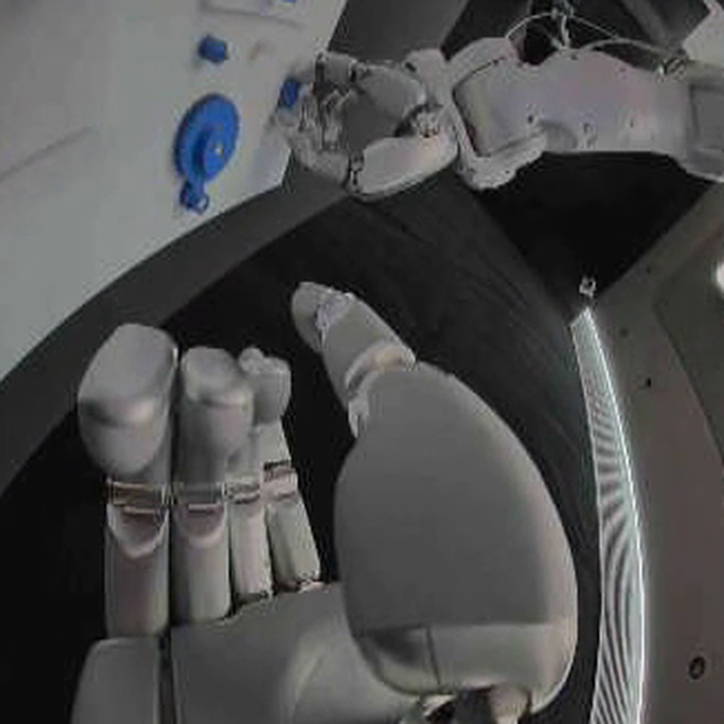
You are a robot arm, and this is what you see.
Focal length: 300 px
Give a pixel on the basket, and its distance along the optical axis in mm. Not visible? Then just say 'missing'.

missing

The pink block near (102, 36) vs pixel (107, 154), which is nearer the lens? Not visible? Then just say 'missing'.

missing

